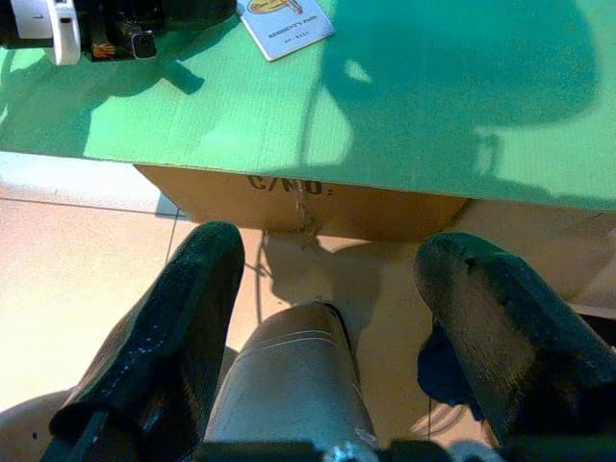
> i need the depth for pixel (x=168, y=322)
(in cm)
Around 6.1 cm
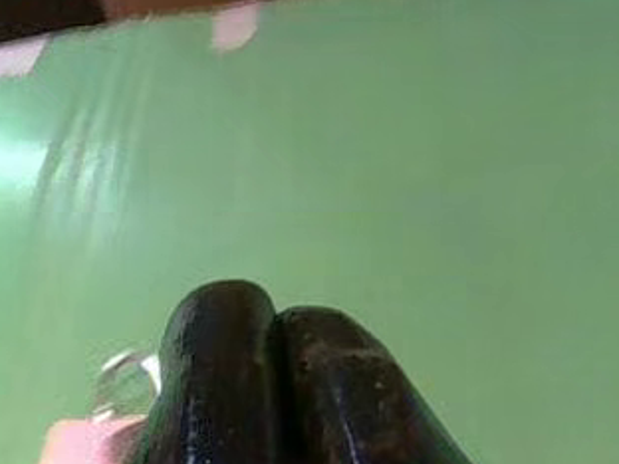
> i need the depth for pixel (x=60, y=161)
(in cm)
Around 28.9 cm
